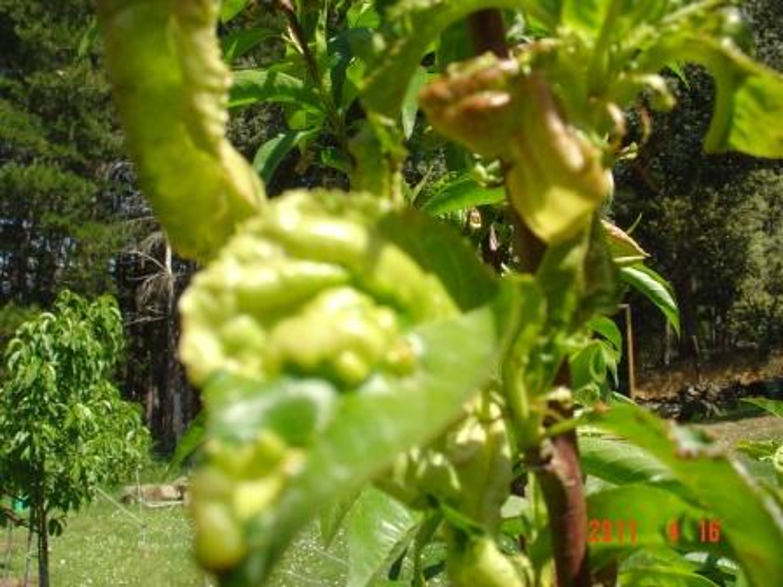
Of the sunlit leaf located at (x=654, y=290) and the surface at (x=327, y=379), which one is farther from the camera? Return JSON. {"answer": "sunlit leaf located at (x=654, y=290)"}
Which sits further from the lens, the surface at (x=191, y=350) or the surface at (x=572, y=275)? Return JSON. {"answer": "surface at (x=572, y=275)"}
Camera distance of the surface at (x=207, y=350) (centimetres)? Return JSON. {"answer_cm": 42.0}
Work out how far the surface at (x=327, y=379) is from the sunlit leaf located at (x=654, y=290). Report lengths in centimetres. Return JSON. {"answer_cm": 58.3}
